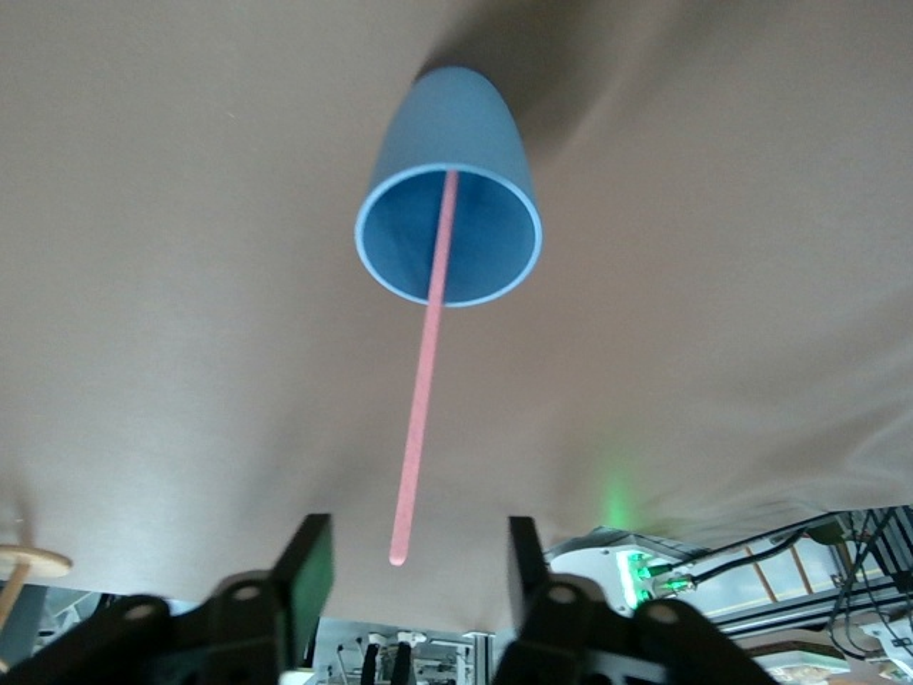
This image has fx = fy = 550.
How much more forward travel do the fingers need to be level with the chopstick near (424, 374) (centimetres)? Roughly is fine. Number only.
8
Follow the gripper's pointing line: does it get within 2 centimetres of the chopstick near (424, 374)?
No.
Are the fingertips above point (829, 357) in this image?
No.
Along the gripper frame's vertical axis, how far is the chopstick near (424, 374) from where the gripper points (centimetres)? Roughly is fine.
up: 4
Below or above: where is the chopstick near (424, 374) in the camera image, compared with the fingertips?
Above.
